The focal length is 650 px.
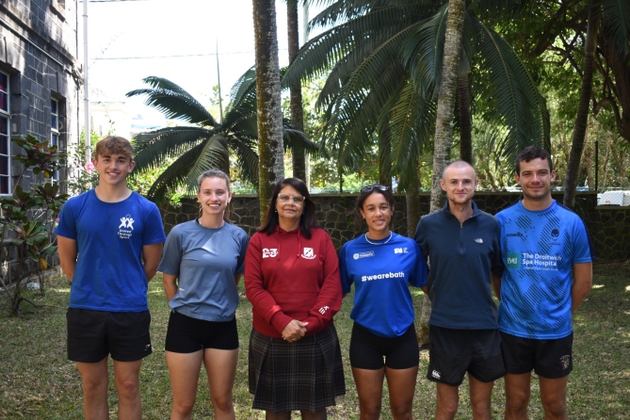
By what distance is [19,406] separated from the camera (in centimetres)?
534

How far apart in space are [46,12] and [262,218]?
838 centimetres

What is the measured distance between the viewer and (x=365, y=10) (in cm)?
1215

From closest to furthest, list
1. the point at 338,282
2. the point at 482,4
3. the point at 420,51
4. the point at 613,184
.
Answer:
the point at 338,282
the point at 420,51
the point at 482,4
the point at 613,184

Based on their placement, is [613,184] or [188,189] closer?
[188,189]

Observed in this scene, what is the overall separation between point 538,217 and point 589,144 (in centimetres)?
3003

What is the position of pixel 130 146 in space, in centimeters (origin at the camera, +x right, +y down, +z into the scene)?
(-113, -39, 400)

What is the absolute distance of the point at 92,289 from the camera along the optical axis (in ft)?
12.5

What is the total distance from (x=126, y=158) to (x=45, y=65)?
10.4m

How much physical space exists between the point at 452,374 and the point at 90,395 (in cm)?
214

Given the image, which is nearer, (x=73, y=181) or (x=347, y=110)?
(x=347, y=110)

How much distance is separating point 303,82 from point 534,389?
7695mm

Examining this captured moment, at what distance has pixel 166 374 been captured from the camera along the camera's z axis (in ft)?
20.9

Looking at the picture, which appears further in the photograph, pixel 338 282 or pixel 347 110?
pixel 347 110

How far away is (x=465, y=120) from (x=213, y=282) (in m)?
8.51

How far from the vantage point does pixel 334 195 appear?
17282 millimetres

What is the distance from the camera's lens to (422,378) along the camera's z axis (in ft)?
20.6

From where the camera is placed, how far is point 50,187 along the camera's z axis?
384 inches

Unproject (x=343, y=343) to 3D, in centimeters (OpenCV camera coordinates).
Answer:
(34, 159, 776)

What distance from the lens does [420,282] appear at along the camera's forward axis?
12.9ft

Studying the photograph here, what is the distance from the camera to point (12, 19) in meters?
11.3

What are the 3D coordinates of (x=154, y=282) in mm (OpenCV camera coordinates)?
(-3388, 1545, 13777)

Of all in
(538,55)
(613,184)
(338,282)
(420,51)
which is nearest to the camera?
(338,282)
